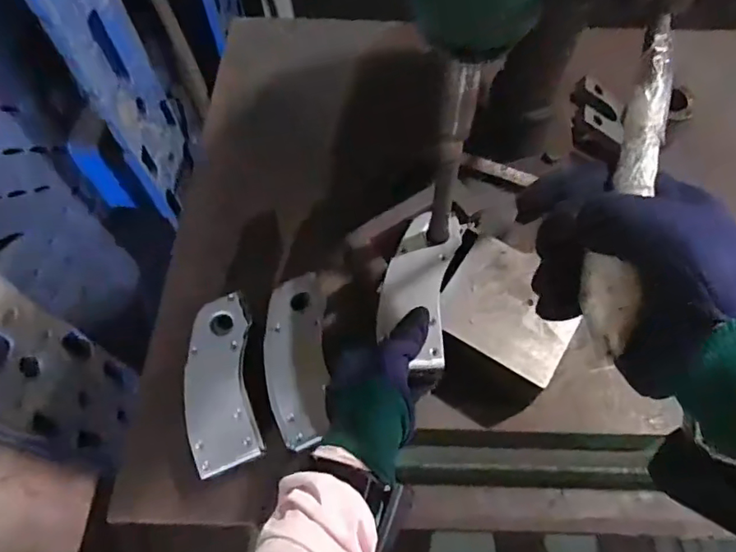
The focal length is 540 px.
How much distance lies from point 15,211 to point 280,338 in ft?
1.561

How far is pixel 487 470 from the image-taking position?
1.864 ft

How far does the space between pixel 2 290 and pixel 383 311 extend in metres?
0.428

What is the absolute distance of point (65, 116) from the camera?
0.840 m

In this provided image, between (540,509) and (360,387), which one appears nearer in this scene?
(360,387)

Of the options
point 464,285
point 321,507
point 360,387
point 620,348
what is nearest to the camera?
point 620,348

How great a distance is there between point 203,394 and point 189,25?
2.731ft

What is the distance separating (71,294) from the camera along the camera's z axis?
0.935 m

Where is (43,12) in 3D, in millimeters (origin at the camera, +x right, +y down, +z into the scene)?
(-370, -303, 635)

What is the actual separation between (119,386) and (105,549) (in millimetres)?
494

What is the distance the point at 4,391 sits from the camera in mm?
638

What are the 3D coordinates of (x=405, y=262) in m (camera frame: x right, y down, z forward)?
(0.038, -0.013, 0.529)

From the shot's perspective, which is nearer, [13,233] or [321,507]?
[321,507]

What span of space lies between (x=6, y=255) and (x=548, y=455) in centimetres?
76.5

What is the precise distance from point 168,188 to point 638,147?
85.8cm

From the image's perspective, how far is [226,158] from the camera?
2.355 feet

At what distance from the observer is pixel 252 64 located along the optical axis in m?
0.812

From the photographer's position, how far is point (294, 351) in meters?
0.576

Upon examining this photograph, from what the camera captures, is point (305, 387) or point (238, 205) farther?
point (238, 205)

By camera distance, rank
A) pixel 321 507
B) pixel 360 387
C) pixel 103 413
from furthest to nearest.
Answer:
1. pixel 103 413
2. pixel 360 387
3. pixel 321 507

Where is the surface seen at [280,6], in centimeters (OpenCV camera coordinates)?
(-22.5, -70.3, 140.7)

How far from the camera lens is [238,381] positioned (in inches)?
22.39

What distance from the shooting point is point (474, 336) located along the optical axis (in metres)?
0.498
